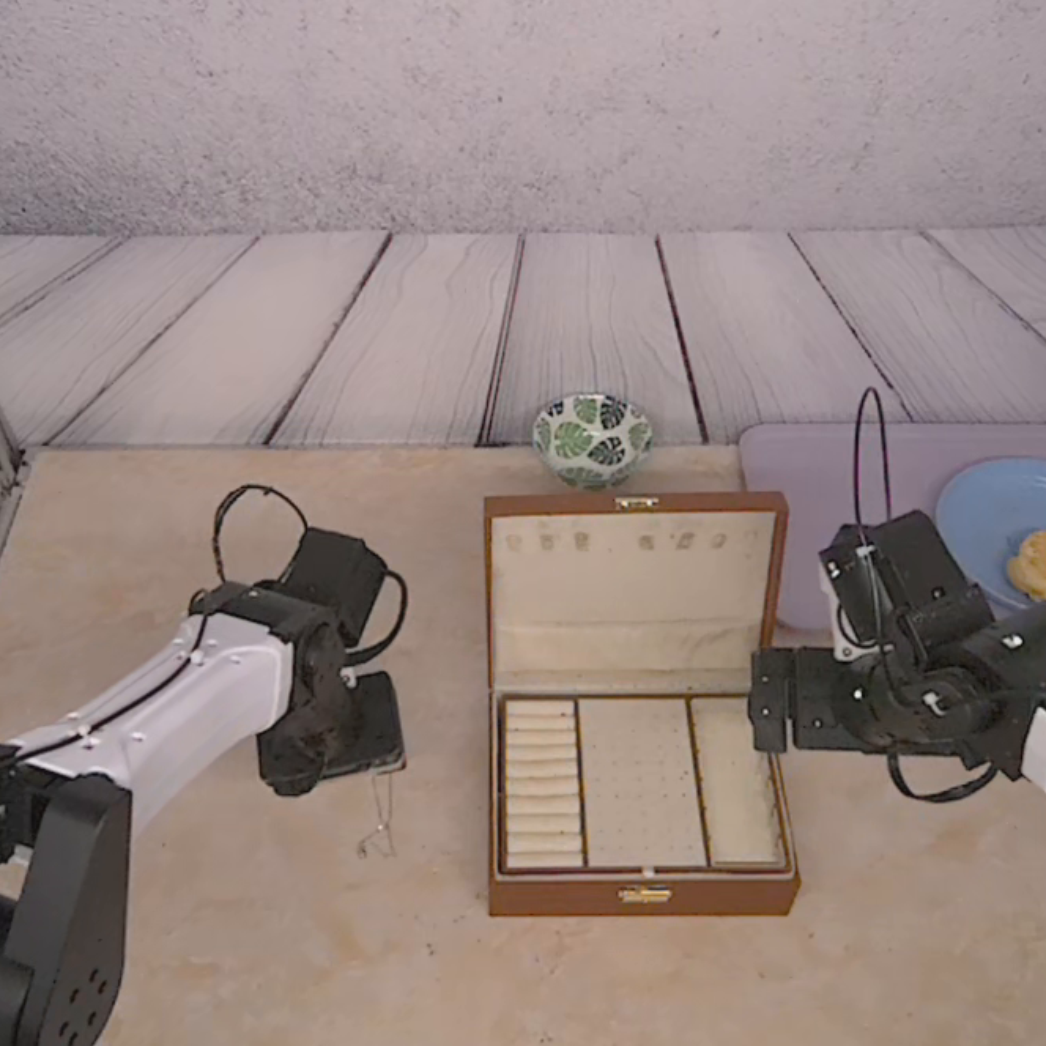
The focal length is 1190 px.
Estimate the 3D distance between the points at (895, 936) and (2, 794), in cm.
67.2
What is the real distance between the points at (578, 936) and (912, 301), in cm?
66.8
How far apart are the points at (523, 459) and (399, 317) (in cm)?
19.8
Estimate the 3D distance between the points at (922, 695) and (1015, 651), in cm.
5.0
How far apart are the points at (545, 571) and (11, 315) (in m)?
0.599
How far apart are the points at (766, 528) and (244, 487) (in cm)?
39.6
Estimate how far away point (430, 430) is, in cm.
125.8
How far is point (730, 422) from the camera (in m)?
1.248
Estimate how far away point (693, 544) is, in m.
0.927
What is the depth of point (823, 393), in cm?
121.5
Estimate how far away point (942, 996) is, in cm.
87.6
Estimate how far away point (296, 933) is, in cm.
90.8
